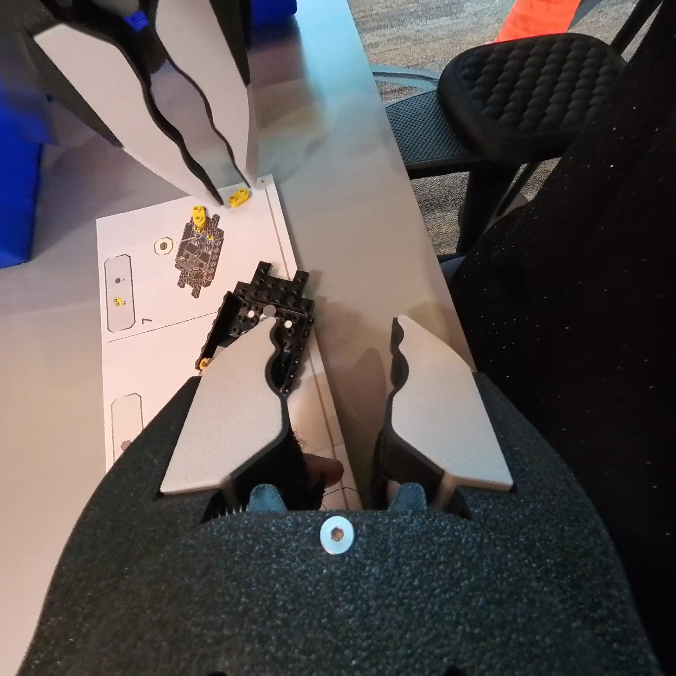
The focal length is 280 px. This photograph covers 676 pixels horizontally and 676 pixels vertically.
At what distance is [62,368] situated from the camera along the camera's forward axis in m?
0.174

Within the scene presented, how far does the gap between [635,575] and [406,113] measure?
345mm

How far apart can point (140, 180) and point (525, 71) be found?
33.5cm

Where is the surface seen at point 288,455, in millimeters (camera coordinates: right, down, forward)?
(-13, 32, 76)

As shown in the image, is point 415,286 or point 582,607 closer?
point 582,607

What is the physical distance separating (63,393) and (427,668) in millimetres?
220

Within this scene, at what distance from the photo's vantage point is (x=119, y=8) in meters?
0.126

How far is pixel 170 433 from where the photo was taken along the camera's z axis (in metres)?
0.073

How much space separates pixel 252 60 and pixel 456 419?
326 millimetres

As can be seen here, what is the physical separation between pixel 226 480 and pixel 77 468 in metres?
0.156

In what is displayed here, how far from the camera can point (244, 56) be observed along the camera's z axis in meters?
0.134

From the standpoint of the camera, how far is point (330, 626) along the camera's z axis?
0.132 feet

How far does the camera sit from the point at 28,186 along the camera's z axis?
8.13 inches

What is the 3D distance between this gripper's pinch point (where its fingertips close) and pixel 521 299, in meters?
0.115

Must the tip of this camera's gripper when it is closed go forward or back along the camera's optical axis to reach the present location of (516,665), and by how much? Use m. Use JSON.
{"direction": "back", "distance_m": 0.107}

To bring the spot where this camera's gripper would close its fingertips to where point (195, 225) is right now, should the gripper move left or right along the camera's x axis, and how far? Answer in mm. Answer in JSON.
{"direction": "left", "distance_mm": 99}

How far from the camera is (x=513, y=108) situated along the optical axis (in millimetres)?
236

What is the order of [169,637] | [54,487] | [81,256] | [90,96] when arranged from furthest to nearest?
[81,256] > [54,487] > [90,96] > [169,637]

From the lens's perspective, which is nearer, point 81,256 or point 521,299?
point 521,299

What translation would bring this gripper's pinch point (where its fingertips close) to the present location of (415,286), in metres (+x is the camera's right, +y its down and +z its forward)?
(0.048, -0.024, 0.031)

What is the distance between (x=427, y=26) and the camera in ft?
4.092

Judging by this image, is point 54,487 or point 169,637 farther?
point 54,487

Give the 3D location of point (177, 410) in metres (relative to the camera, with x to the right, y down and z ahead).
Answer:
(-0.046, 0.020, 0.080)

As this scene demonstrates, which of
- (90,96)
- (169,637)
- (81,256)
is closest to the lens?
(169,637)

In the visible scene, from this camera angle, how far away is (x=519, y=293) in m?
0.173

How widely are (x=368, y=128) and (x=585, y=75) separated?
211 mm

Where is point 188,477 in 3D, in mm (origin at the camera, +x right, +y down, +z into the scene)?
(-33, 31, 63)
